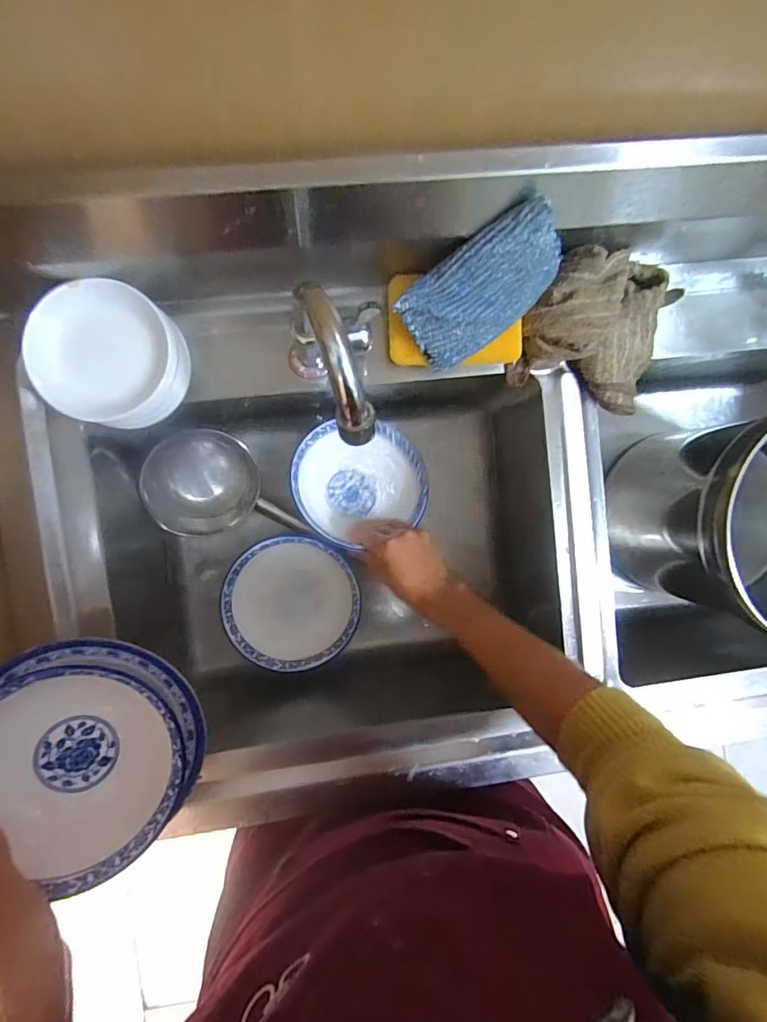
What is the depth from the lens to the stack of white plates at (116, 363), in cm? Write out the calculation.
Edge pixels: (20, 355), (190, 356)
Physical span across the line of sight ≈ 13.1 cm
Span in pixels = √((190 − 20)² + (356 − 355)²) = 170 px
Focal length ≈ 490 px
Depth = focal length × physical span ÷ span in pixels = 490 × 13.1 ÷ 170 = 37.8 cm
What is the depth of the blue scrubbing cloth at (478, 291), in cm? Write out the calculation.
Edge pixels: (415, 344), (555, 228)
Physical span across the line of sight ≈ 13.8 cm
Span in pixels = √((555 − 415)² + (344 − 228)²) = 182 px
Depth = focal length × physical span ÷ span in pixels = 490 × 13.8 ÷ 182 = 37.2 cm
